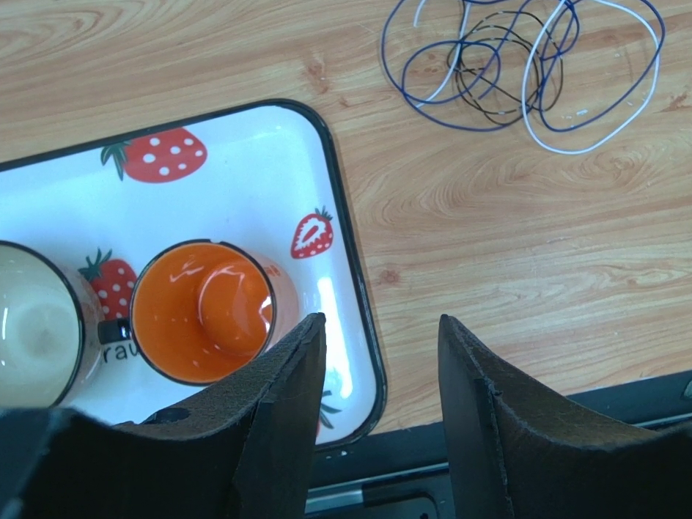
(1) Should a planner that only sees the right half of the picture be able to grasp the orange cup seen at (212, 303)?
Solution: no
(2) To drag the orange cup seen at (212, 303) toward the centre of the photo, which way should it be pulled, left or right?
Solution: right
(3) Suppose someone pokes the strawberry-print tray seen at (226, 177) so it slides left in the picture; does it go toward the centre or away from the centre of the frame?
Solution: away from the centre
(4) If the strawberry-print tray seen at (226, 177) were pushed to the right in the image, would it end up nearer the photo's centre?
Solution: yes
